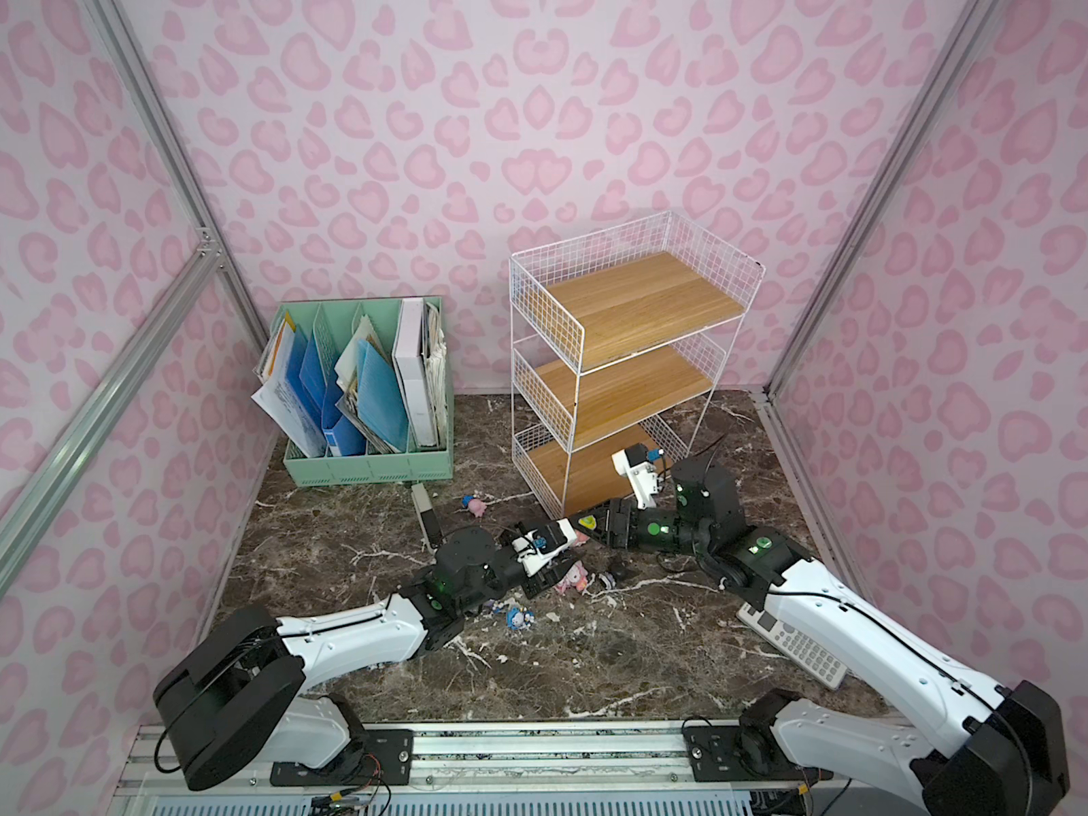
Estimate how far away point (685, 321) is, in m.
0.751
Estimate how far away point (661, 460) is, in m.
0.694
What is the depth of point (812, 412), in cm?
114.6
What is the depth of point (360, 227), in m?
0.962
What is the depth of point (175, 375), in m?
0.873
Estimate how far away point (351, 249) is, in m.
0.998
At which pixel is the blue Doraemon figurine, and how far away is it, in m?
(517, 619), 0.860 m
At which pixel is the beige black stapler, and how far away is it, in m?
(425, 511), 0.976 m
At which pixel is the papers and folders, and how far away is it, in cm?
(374, 400), 95.7 cm
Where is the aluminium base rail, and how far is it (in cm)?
(381, 755), 74.9 cm
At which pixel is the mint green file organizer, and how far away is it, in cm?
(382, 466), 103.1 cm
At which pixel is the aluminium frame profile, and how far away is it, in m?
(80, 445), 0.634 m
